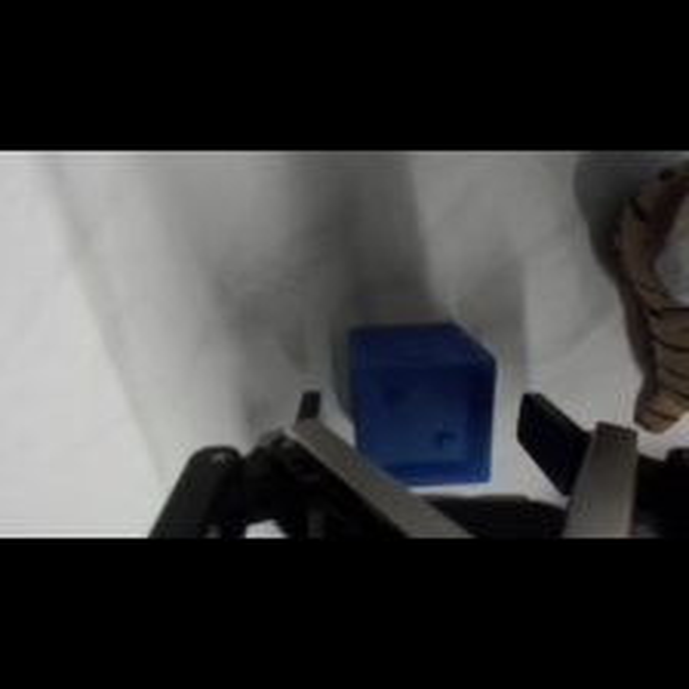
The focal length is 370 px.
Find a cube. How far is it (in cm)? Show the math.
Pixel: (419, 398)
Endpoints: (349, 404), (493, 404)
Size in the image = 493 - 349 = 144 px
Real size ~ 5.8 cm
Depth = focal length * real size / size in the image = 370 * 5.8 / 144 = 14.9 cm
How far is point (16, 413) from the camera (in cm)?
19.6
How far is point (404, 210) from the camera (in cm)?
17.3
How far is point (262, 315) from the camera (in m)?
0.185
